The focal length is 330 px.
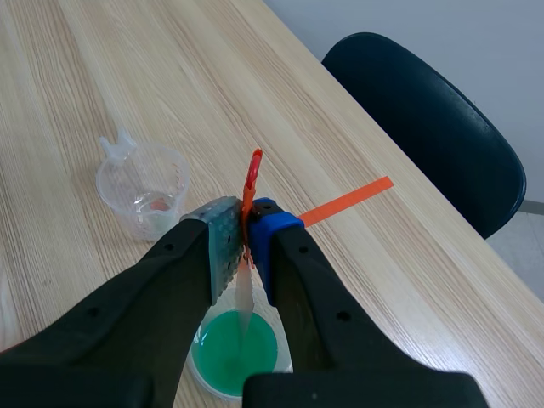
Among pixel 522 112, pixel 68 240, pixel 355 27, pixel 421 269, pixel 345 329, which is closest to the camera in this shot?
pixel 345 329

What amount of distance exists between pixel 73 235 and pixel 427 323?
0.437m

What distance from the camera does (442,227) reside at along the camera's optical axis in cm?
47.8

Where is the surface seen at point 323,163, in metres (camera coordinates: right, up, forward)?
(0.071, 0.058, 0.508)

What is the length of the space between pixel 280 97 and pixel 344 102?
11.5 centimetres

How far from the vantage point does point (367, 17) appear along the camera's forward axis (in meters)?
0.817

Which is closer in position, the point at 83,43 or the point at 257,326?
the point at 257,326

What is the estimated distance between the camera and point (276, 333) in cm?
34.9

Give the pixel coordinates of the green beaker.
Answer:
(234, 361)

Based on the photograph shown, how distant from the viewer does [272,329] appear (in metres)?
0.345

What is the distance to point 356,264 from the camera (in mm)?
428

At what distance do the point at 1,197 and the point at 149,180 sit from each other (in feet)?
0.572

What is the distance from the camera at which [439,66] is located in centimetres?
90.9

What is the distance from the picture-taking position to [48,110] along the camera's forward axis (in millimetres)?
480

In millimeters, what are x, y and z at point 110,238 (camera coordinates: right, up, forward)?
(-199, -44, 396)

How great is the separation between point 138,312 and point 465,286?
1.539 ft

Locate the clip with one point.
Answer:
(252, 182)

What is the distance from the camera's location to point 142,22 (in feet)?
2.035

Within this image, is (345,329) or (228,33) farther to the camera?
(228,33)
